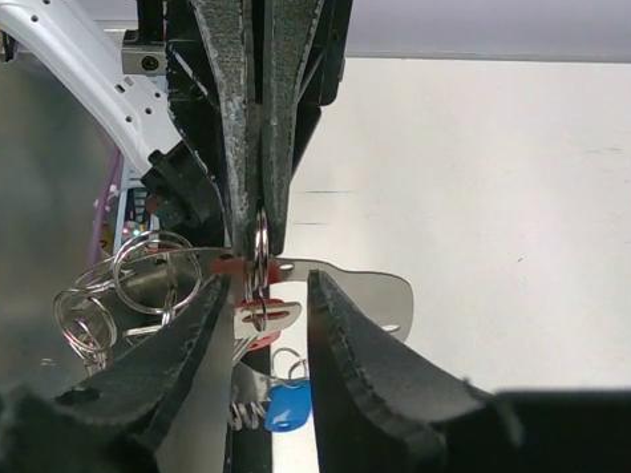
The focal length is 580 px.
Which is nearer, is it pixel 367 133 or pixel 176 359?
pixel 176 359

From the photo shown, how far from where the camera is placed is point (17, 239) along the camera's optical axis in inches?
23.10

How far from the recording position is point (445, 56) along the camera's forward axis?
0.831 meters

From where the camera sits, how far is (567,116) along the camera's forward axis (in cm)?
74.1

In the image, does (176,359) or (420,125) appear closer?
(176,359)

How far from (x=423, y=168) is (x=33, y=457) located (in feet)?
2.200

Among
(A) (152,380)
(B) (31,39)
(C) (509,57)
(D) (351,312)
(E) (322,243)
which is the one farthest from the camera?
(C) (509,57)

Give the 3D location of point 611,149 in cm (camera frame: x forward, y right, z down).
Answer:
(72.4, 36.2, -10.8)

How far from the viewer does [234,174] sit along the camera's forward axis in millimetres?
148

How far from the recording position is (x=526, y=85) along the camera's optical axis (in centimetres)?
75.9

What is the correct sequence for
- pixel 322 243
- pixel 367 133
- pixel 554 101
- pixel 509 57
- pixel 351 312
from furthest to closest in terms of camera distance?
pixel 509 57, pixel 554 101, pixel 367 133, pixel 322 243, pixel 351 312

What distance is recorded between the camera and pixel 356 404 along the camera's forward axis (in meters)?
0.072

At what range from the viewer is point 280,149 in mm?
151

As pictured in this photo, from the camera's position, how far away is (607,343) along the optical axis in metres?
0.606

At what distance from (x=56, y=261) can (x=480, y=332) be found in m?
0.442

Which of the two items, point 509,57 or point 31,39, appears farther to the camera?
point 509,57

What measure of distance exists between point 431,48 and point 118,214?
0.504 metres

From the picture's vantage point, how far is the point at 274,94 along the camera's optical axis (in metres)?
0.150

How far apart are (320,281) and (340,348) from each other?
0.043m

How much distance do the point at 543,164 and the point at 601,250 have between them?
4.73 inches

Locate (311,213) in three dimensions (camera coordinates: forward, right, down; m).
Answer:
(0.639, -0.006, -0.026)

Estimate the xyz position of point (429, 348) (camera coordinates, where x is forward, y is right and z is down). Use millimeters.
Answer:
(582, 112, 111)

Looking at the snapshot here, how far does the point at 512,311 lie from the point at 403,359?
55.4 cm
